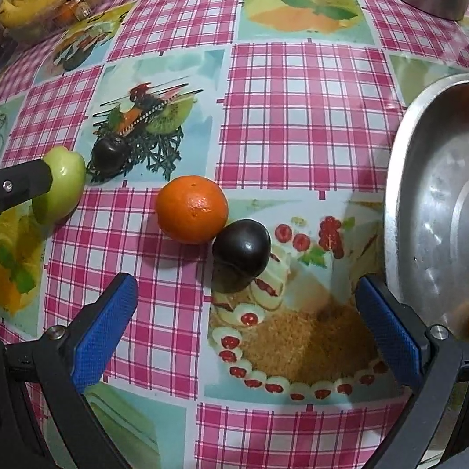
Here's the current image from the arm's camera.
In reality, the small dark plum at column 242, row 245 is 2.7 cm wide.
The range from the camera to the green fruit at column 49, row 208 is 14.0 cm.
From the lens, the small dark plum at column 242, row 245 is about 12.2 cm away.
